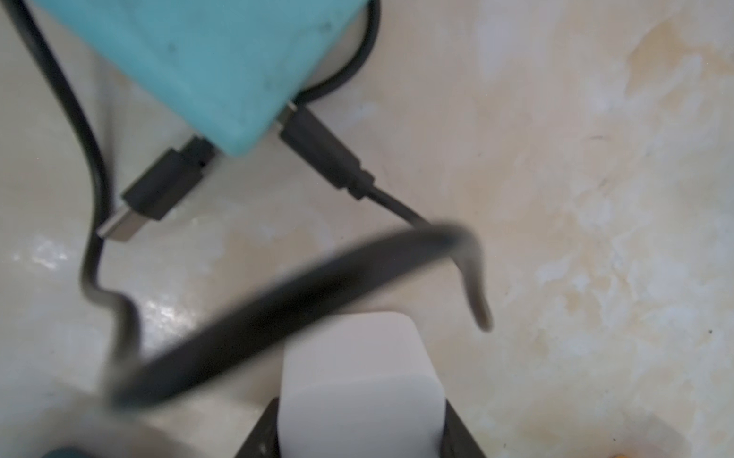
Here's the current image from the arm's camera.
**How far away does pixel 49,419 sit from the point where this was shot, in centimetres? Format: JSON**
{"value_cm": 8.2}

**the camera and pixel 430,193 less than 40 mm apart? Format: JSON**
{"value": false}

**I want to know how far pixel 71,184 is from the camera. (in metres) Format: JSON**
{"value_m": 0.069}

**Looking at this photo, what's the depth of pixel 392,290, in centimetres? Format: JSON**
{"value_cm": 9.5}

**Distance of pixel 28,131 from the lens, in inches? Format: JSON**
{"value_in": 2.5}

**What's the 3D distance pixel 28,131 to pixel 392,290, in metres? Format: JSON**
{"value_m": 0.091}

